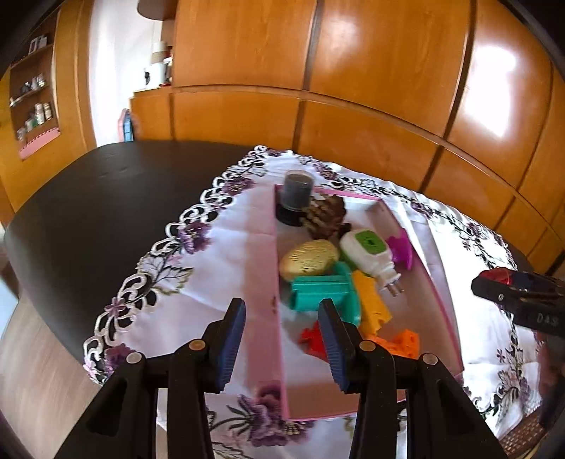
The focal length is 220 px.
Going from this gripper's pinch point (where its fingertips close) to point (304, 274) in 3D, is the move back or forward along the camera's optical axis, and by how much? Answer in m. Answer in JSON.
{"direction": "forward", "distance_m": 0.082}

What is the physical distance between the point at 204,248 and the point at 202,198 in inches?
4.56

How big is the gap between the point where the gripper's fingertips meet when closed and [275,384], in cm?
8.6

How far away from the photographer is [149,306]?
19.0cm

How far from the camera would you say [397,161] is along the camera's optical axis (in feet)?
1.598

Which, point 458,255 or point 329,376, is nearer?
point 329,376

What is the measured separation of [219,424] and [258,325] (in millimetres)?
102

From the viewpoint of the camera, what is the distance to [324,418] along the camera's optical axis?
0.375 feet

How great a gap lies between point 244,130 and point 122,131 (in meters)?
0.529

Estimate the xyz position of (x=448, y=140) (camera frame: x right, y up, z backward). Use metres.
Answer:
(0.445, 0.283, -0.396)

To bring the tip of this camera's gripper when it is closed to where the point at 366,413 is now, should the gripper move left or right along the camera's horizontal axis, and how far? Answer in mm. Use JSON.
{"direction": "right", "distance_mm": 24}

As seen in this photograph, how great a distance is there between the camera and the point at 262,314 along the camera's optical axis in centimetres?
20.4

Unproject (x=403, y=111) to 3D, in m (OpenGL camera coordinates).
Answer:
(0.300, 0.331, -0.391)

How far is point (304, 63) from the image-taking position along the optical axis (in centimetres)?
37.1

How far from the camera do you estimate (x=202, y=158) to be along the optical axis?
1.464 feet

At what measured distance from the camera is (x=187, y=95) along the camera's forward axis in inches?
18.25

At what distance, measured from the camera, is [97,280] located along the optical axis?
7.81 inches

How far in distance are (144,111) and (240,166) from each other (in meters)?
0.501

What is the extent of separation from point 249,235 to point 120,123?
795mm

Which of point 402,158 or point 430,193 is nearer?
point 402,158

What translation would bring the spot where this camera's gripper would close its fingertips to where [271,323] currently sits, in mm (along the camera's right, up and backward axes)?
(-9, -39, -68)

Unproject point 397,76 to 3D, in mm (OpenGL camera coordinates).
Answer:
(272, 399, -335)

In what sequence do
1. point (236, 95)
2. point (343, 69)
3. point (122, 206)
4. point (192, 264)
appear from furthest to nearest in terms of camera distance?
point (236, 95)
point (343, 69)
point (122, 206)
point (192, 264)

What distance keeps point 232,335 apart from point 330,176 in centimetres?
41.5

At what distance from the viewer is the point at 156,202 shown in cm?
31.6

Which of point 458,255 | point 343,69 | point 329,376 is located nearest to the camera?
point 329,376

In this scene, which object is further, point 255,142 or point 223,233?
point 255,142
